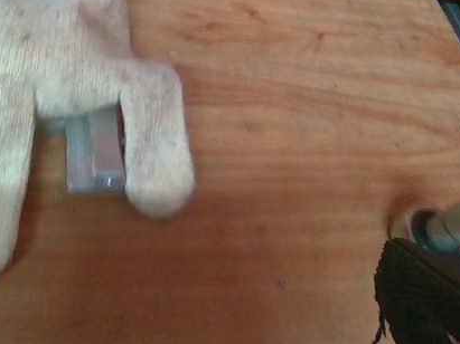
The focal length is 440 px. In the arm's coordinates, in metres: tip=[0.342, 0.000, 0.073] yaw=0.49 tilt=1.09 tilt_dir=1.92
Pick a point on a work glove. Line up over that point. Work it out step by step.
Work glove: at (2, 93)
Going straight down, the gripper lands at: (127, 310)
Error right in the image ≈ -0.050 m
Error up in the image ≈ 0.056 m
Image right, in the arm's axes = (cos(yaw), sin(yaw)) = (cos(0.49), sin(0.49)) = (0.882, 0.471)
Image up, in the arm's axes = (-sin(yaw), cos(yaw)) = (-0.471, 0.882)
Move = error right × image right + error up × image up = -0.050 × (0.882, 0.471) + 0.056 × (-0.471, 0.882) = (-0.070, 0.026) m
Target = tip + move = (0.342, 0.000) + (-0.070, 0.026) = (0.272, 0.026) m
Distance to move = √((-0.070)² + 0.026²) = 0.075 m
Lined up already (within 0.02 m)? 0.075 ≥ 0.02, so no
